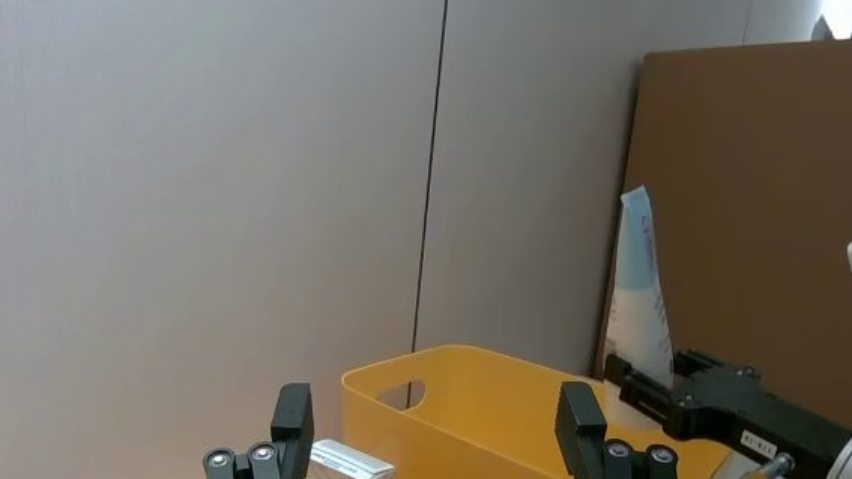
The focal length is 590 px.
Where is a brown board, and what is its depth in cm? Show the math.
Pixel: (764, 153)
Endpoints: (761, 47), (761, 370)
Span in pixels = 370 - 47 = 323 px
Real span ≈ 43.3 cm
Depth = focal length × real span / span in pixels = 590 × 43.3 / 323 = 79.1 cm
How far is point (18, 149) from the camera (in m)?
0.333
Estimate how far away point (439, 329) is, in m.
0.667
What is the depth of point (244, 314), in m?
0.470
